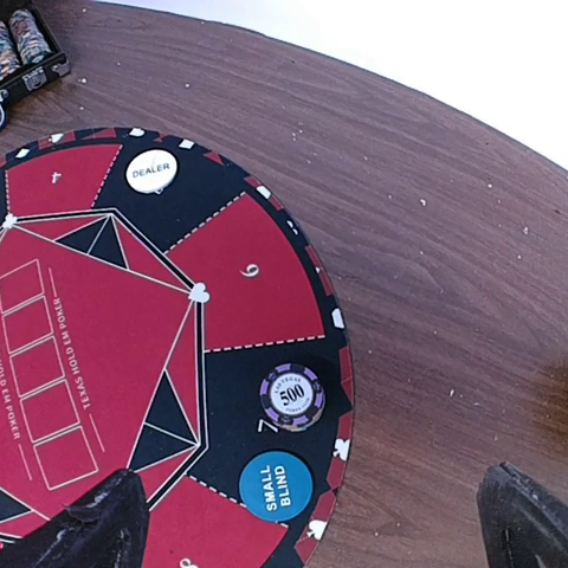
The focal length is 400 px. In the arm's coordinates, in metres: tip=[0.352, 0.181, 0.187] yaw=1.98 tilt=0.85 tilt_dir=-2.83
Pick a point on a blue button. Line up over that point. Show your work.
Blue button: at (276, 479)
Spot straight below the gripper: (285, 473)
Error right in the image ≈ -0.006 m
Error up in the image ≈ -0.004 m
Image right, in the arm's axes = (cos(yaw), sin(yaw)) = (cos(1.98), sin(1.98)) = (-0.398, 0.917)
Image up, in the arm's axes = (-sin(yaw), cos(yaw)) = (-0.917, -0.398)
Move = error right * image right + error up * image up = -0.006 * (-0.398, 0.917) + (-0.004) * (-0.917, -0.398) = (0.006, -0.004) m
New position = tip + move = (0.352, 0.181) + (0.006, -0.004) = (0.358, 0.177) m
Length of the move = sqrt(0.006^2 + (-0.004)^2) = 0.007 m
Lined up before the move (within 0.02 m)? 0.007 < 0.02, so yes
